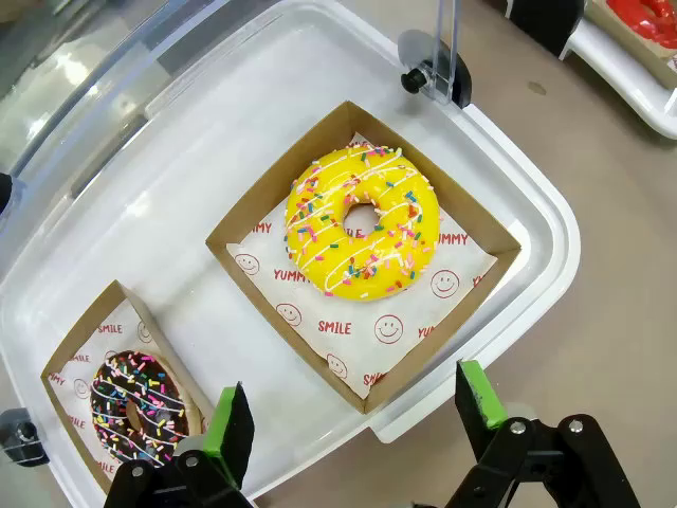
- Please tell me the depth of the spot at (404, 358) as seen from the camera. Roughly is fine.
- Around 0.22 metres
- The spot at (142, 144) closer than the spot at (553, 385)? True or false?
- False
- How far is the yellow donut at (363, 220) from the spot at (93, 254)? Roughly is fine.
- Around 0.23 metres
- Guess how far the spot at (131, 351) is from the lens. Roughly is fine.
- Around 0.23 metres
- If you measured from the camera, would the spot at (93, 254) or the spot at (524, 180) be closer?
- The spot at (524, 180)
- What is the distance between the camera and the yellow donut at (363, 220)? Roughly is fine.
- Around 0.24 metres
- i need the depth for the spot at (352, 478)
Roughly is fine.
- Around 0.23 metres
